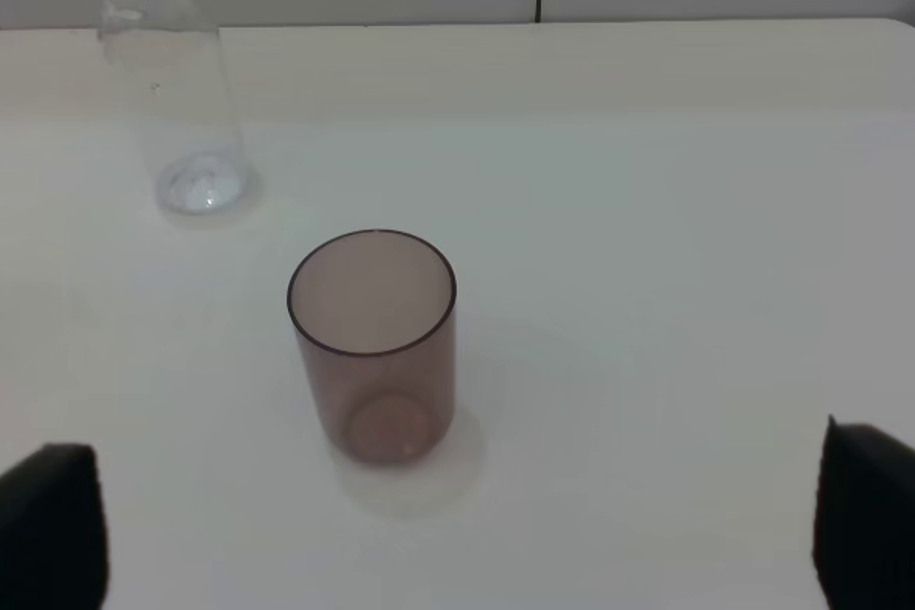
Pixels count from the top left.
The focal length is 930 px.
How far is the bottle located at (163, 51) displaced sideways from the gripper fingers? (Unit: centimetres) Left 13.3 cm
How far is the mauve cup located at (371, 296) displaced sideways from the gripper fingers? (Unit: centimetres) Left 2.2 cm
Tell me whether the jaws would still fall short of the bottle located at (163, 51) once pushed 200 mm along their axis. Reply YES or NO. YES
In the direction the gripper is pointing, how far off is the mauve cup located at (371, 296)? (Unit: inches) 11.0 in
